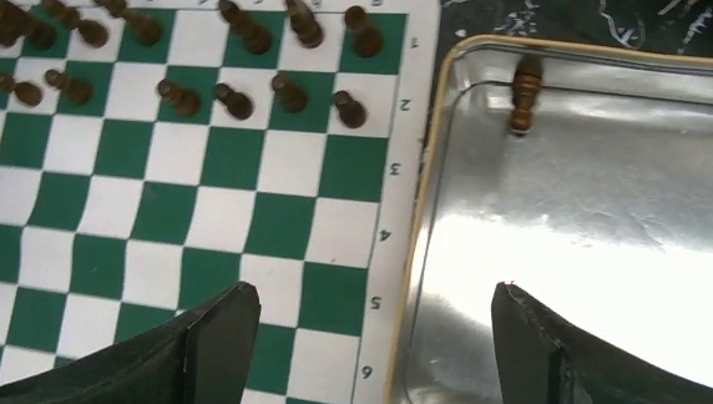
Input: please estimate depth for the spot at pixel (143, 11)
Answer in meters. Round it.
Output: Depth: 0.36 m.
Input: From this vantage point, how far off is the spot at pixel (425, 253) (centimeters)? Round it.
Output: It's about 28 cm away.
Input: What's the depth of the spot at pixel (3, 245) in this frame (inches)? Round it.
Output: It's 14 in away.
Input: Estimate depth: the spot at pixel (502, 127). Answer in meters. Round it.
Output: It's roughly 0.29 m from the lens.
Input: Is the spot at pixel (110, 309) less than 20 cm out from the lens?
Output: no
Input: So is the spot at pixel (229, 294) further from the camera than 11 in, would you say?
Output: no
